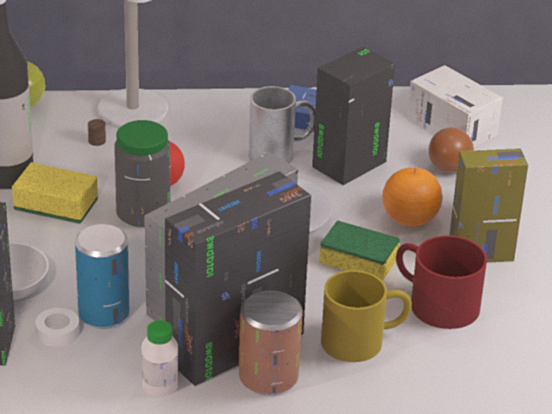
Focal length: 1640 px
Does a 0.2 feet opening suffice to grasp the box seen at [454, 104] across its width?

Nope.

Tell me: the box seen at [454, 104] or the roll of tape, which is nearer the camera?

The roll of tape.

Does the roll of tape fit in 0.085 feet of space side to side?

Nope.

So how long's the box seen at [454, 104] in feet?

0.5 feet.

